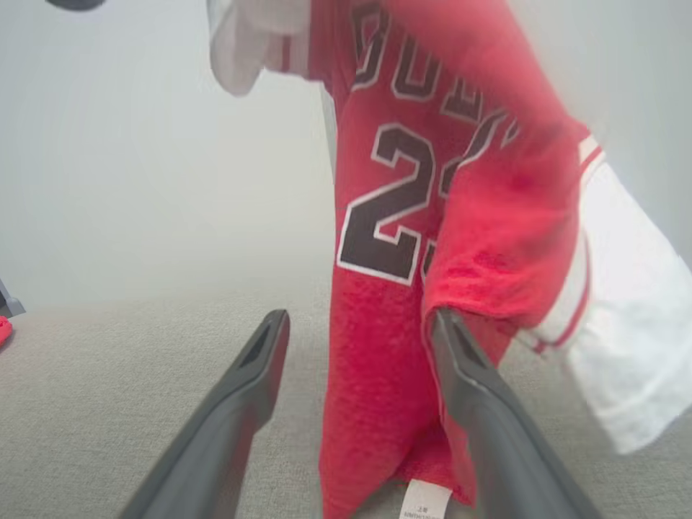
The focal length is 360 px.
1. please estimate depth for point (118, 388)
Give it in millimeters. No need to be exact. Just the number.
314
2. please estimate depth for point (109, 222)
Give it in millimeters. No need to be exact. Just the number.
839
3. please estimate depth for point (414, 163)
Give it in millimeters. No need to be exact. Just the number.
176
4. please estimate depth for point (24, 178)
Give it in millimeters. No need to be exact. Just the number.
823
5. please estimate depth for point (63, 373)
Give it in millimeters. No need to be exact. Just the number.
351
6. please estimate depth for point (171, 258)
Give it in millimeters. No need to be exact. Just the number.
854
